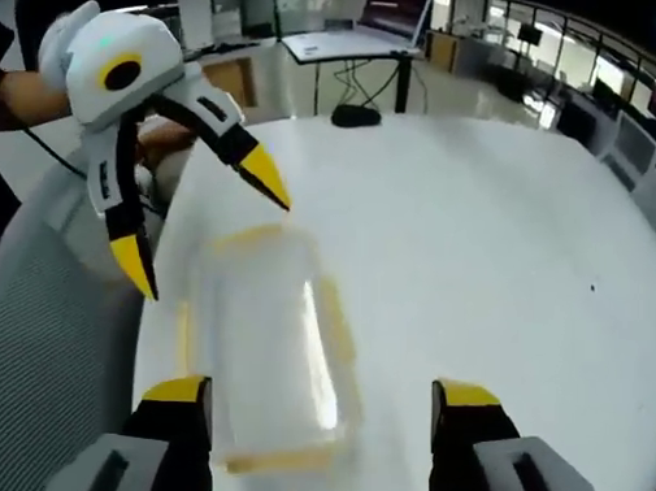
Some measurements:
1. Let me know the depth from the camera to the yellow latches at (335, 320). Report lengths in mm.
239 millimeters
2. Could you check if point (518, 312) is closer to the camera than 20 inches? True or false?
true
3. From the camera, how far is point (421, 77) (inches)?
129.2 inches
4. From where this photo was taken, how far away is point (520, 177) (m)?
0.411 meters
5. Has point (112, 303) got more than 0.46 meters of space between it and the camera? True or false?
false
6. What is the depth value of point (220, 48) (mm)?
1507 millimeters
